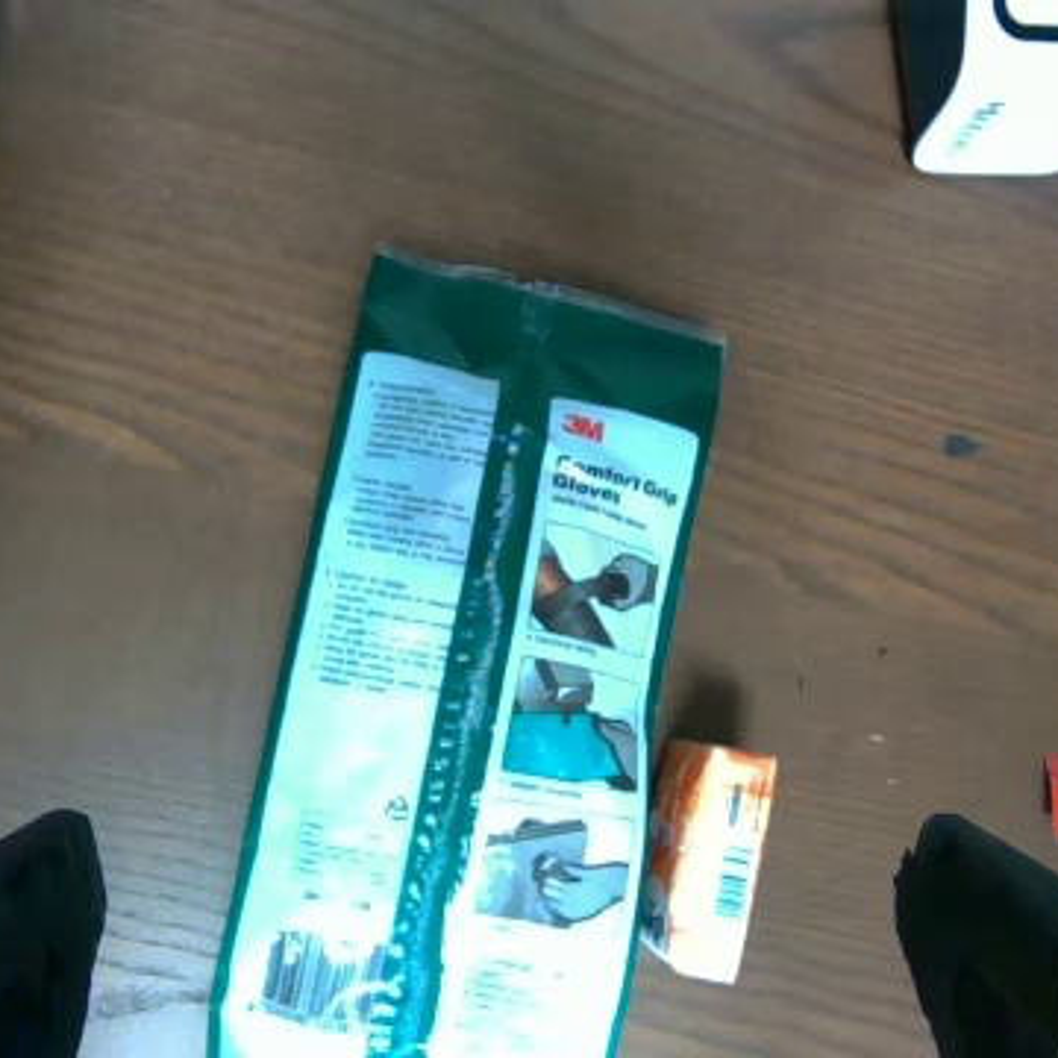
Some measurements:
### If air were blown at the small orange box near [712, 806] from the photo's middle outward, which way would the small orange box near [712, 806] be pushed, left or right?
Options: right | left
right

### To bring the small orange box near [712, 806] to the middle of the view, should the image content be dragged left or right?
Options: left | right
left

